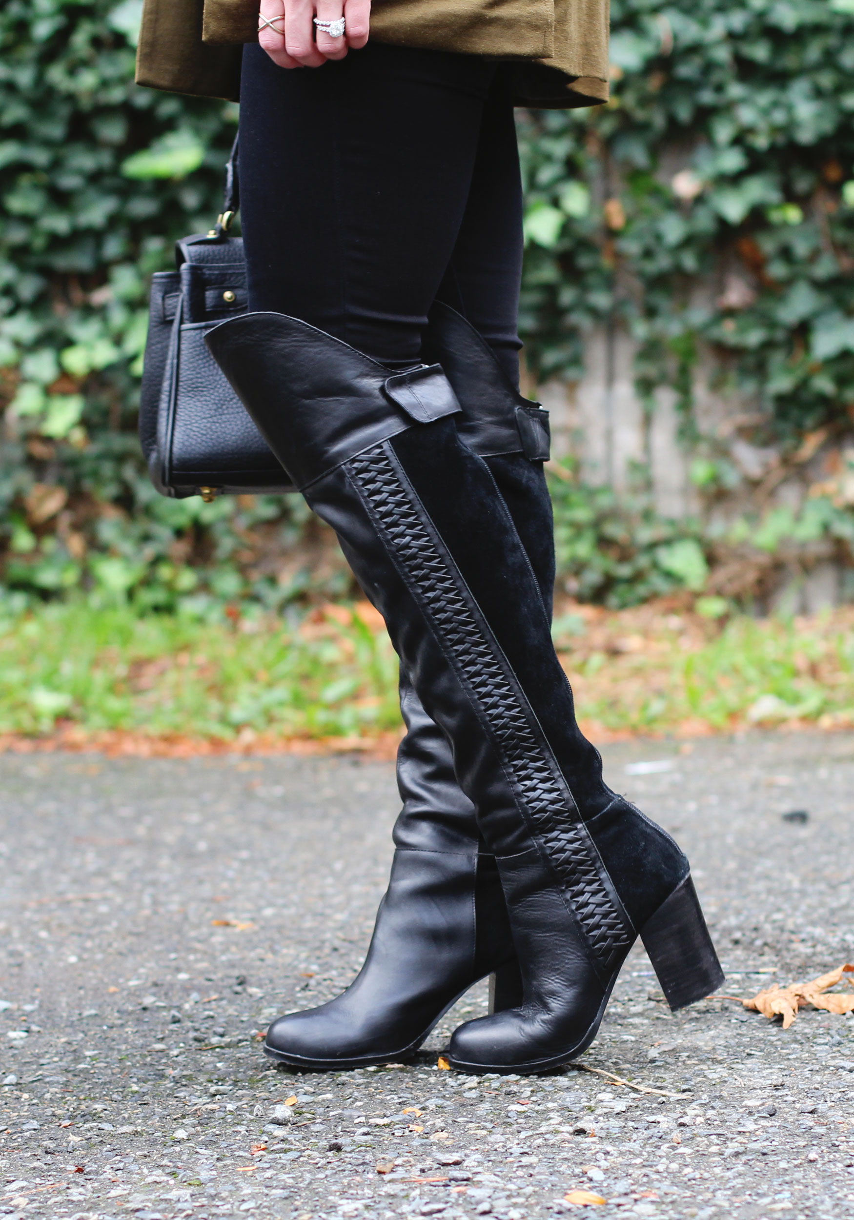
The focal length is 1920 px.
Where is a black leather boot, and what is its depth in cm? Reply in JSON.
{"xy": [475, 680], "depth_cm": 139.8}
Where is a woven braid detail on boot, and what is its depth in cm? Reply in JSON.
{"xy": [493, 699], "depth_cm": 139.8}
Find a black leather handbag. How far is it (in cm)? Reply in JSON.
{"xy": [193, 377], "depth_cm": 154.4}
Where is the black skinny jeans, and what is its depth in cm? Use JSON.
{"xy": [382, 196], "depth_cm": 136.1}
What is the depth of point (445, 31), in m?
1.318
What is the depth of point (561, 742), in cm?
141.5
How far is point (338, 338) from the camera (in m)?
1.392
